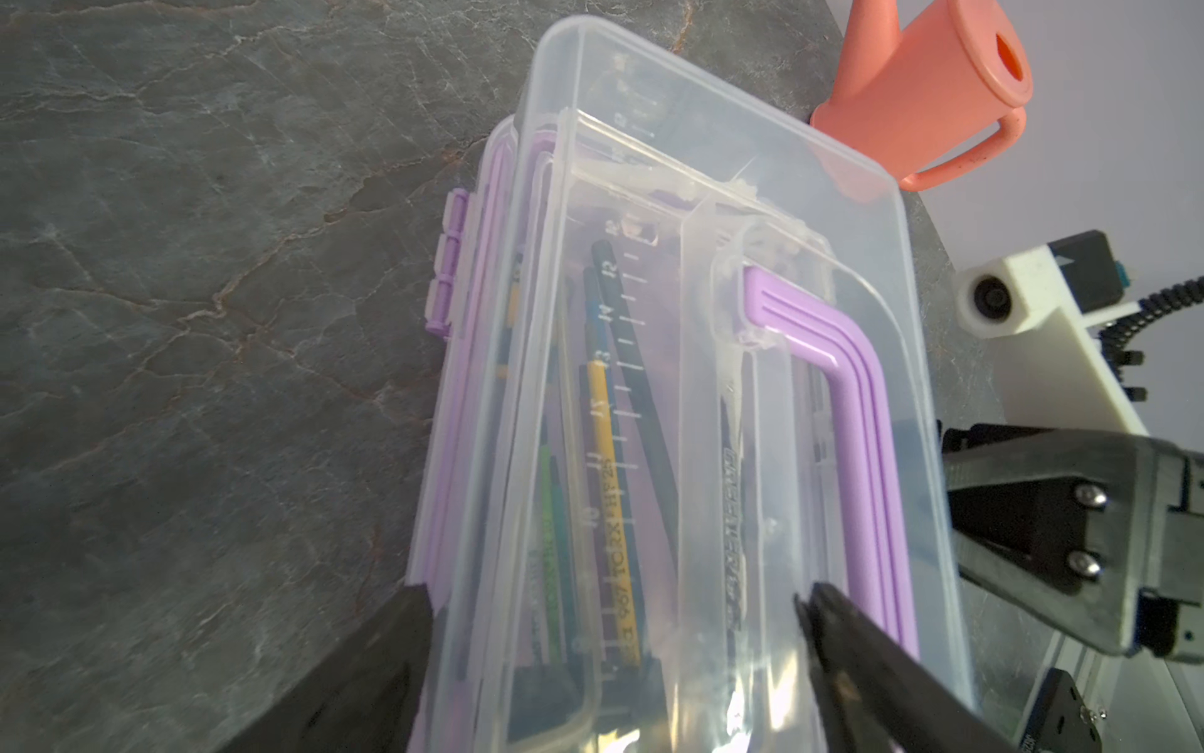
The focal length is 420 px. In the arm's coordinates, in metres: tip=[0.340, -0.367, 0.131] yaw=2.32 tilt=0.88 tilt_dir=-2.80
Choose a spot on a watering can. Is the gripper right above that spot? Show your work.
Watering can: pixel (938, 80)
Where the gripper would land: (497, 564)
Error right in the picture ≈ 0.258 m
Error up in the picture ≈ 0.291 m
Picture right, in the arm's axes = (cos(yaw), sin(yaw)) = (cos(2.32), sin(2.32)) = (-0.681, 0.732)
Picture up, in the arm's axes = (-sin(yaw), cos(yaw)) = (-0.732, -0.681)
Move = error right × picture right + error up × picture up = 0.258 × (-0.681, 0.732) + 0.291 × (-0.732, -0.681) = (-0.389, -0.009) m
New position = tip + move = (0.340, -0.367) + (-0.389, -0.009) = (-0.049, -0.376) m
Length of the move = √((-0.389)² + (-0.009)²) = 0.389 m
Lined up (within 0.02 m)? 0.389 ≥ 0.02, so no
